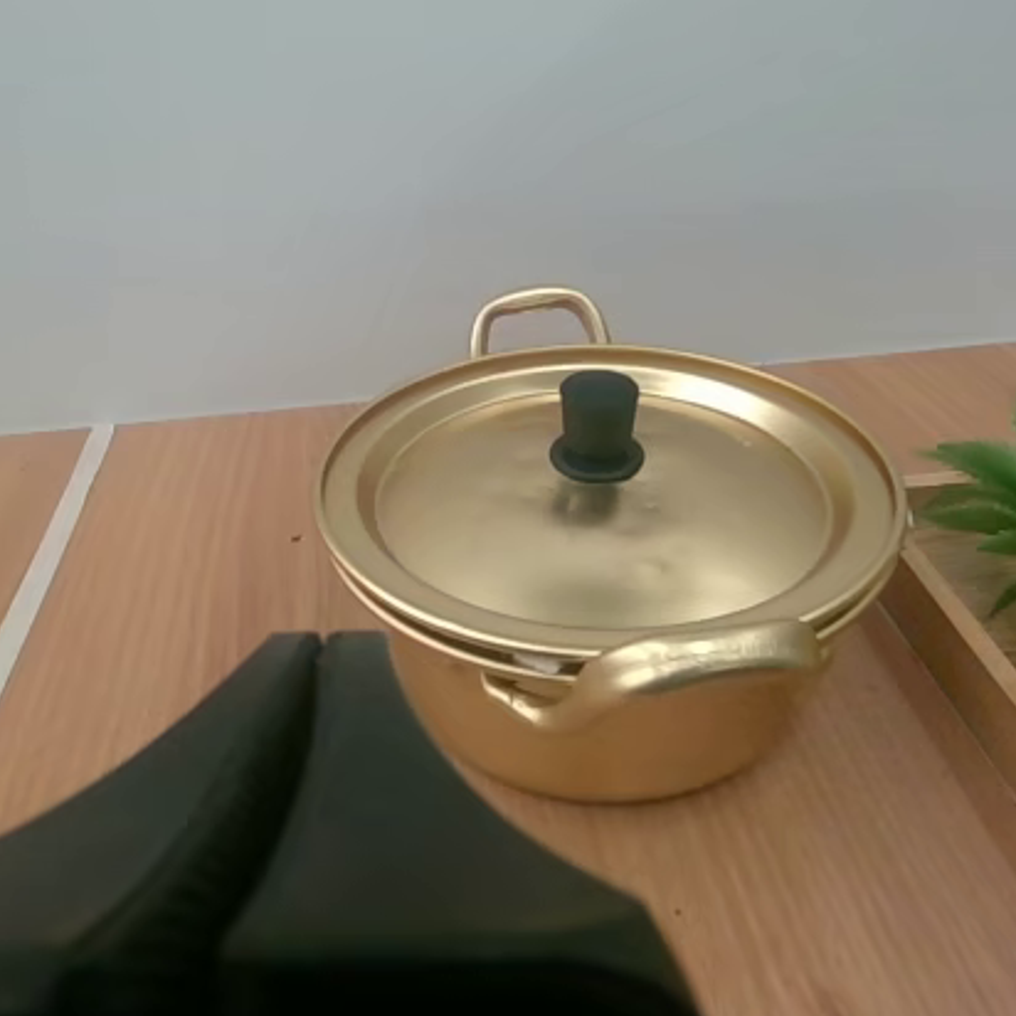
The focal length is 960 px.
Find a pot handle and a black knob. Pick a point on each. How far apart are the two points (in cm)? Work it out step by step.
Pot handle: at (667, 662), depth ≈ 20.4 cm
Black knob: at (598, 447), depth ≈ 28.0 cm
Difference across the image ≈ 4.7 cm
Depth difference = 28.0 - 20.4 = 7.6 cm
Straight-line distance = √(difference across the image² + depth difference²) = √(4.7² + 7.6²) = 8.9 cm
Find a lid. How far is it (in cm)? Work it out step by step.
Pixel: (553, 501)
Edge pixels: (323, 533), (886, 462)
Apparent size = √((886 - 323)² + (533 - 462)²) = 567 px
Actual size ≈ 16.8 cm
Distance = focal length · actual size / apparent size = 960 · 16.8 / 567 = 28.4 cm
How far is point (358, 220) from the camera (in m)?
0.45
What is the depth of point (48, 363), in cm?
48.3
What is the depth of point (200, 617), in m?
0.36
